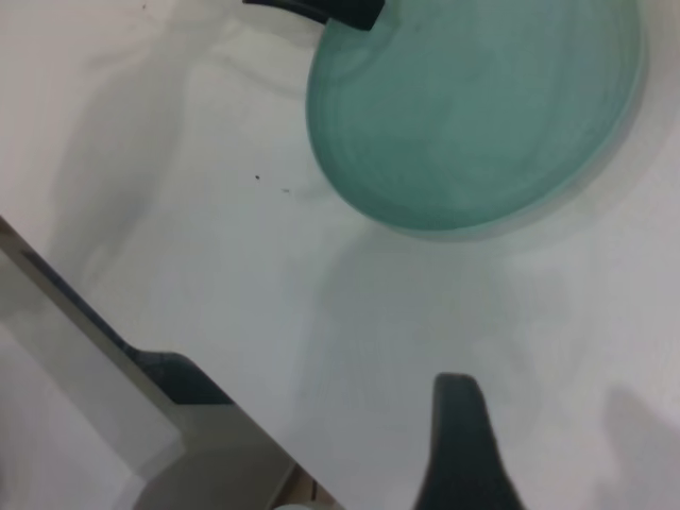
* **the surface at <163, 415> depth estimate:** 91 cm
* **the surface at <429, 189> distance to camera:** 38 cm
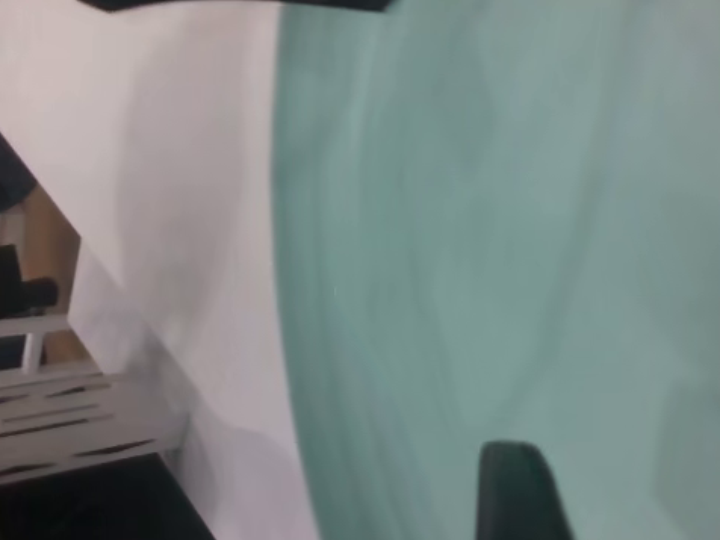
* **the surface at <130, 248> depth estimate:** 53 cm
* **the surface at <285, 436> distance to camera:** 42 cm
